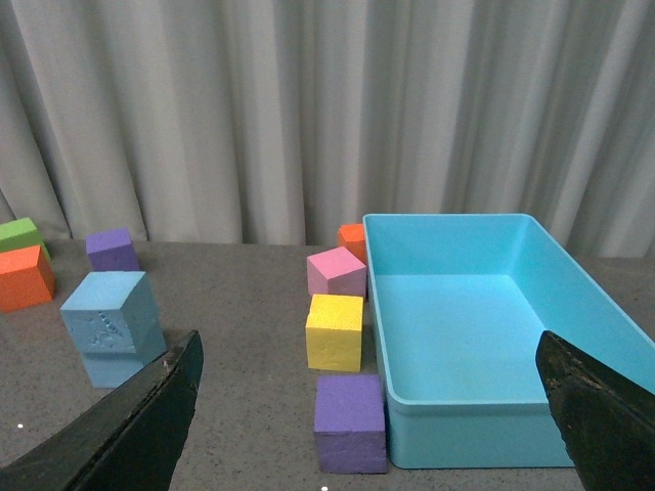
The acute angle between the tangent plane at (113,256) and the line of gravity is 1°.
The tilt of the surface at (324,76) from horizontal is 90°.
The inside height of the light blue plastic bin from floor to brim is 0.10 metres.
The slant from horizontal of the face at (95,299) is 2°.
